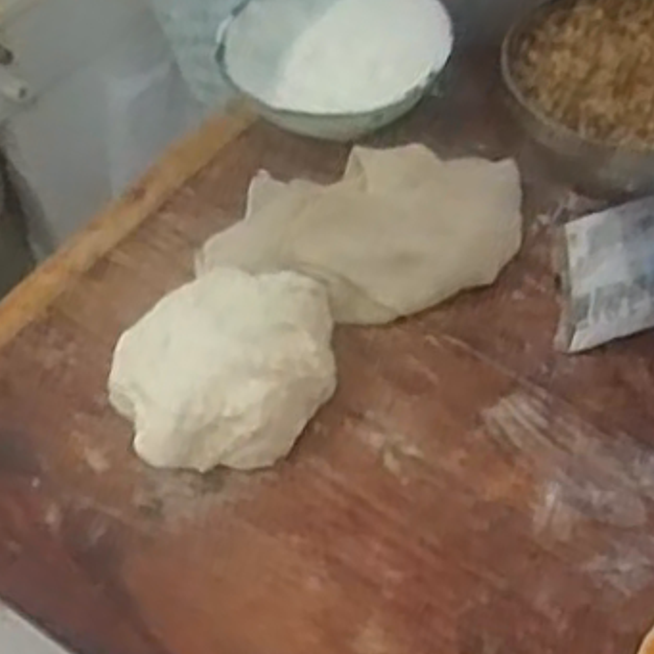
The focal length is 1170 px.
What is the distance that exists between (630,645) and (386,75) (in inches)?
18.16

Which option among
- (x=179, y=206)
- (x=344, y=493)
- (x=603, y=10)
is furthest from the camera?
(x=179, y=206)

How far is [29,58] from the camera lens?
1.275 metres

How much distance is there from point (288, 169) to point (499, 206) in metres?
0.185

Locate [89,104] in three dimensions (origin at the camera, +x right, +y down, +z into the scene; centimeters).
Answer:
(-26.6, -25.0, 133.3)

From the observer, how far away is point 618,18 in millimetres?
781

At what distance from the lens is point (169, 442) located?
68.2cm

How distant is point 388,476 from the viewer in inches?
27.39

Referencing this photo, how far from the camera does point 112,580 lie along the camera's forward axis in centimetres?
67.5

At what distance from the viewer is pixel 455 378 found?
28.96 inches

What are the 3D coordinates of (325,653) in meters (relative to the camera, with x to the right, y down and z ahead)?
(-0.001, 0.175, 0.634)

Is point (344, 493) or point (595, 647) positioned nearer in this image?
point (595, 647)

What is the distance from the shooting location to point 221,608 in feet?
2.155

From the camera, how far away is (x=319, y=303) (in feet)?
2.458

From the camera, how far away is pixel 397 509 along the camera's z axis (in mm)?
683

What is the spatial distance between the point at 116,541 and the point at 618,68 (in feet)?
1.410

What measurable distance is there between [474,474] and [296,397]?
4.55 inches

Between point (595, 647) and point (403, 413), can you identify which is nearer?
point (595, 647)

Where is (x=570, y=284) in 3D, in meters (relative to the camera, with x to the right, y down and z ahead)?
(0.159, -0.027, 0.757)

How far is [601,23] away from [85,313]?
40.1 centimetres

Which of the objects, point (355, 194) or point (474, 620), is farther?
point (355, 194)

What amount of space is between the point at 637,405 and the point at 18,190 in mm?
847

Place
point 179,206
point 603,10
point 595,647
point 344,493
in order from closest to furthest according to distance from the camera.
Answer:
point 595,647, point 344,493, point 603,10, point 179,206
